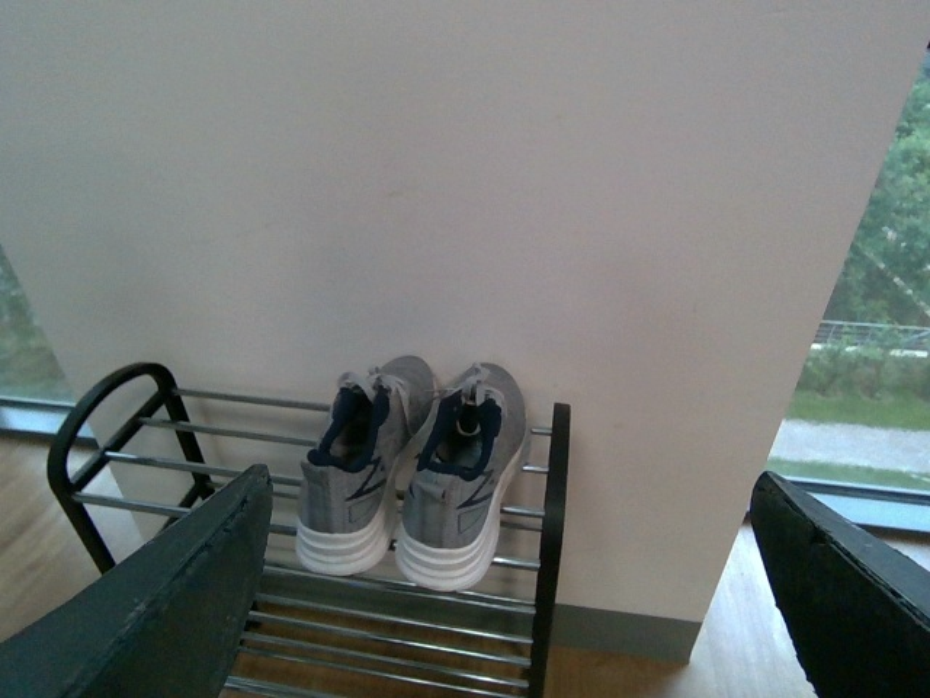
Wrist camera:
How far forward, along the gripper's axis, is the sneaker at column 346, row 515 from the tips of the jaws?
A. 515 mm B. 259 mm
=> B.
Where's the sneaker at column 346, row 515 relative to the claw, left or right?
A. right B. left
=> B.
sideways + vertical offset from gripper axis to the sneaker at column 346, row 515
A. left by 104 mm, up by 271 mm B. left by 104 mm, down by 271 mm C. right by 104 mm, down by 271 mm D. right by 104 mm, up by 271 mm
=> B.
